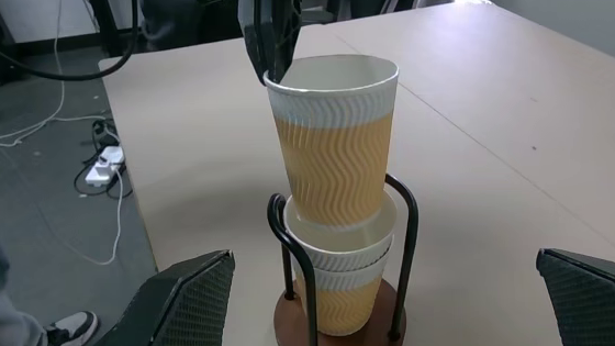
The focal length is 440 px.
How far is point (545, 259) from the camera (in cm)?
10.2
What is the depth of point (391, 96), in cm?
21.1
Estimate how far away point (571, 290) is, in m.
0.090
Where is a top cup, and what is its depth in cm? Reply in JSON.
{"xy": [332, 103], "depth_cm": 19.9}
